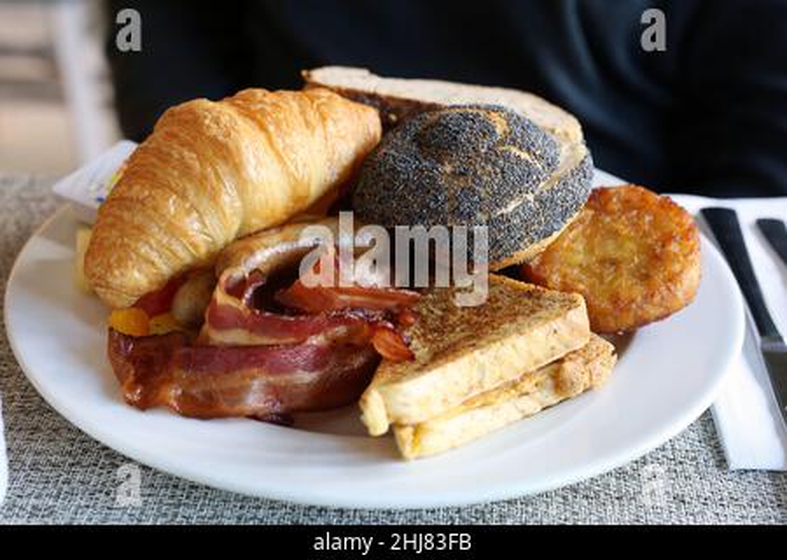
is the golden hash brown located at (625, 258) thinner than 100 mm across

Yes.

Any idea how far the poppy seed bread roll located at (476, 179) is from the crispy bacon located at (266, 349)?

103 mm.

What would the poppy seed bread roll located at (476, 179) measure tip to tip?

86 mm.

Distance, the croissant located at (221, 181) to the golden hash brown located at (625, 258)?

157 mm.

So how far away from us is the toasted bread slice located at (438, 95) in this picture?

616 mm.

